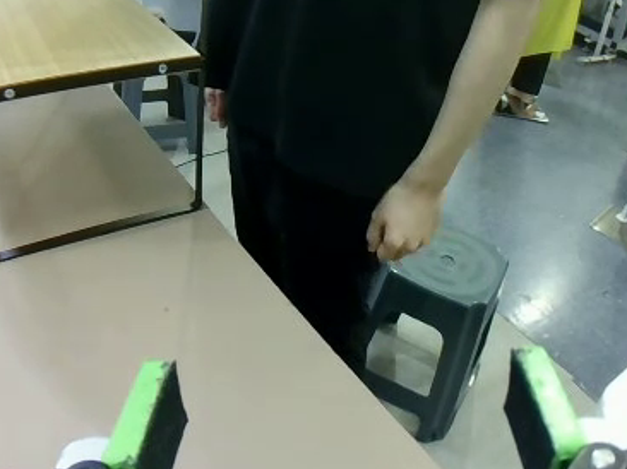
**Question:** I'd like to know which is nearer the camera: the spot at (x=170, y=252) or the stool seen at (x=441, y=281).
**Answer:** The spot at (x=170, y=252).

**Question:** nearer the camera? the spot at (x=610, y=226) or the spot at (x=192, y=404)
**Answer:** The spot at (x=192, y=404).

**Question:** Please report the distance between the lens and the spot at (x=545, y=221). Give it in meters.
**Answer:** About 2.33 meters.

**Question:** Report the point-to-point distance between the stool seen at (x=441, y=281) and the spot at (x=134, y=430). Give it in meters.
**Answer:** About 1.19 meters.

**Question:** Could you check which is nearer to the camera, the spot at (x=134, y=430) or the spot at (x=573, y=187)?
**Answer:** The spot at (x=134, y=430).

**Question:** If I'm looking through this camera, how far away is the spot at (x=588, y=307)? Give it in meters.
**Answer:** About 1.93 meters.

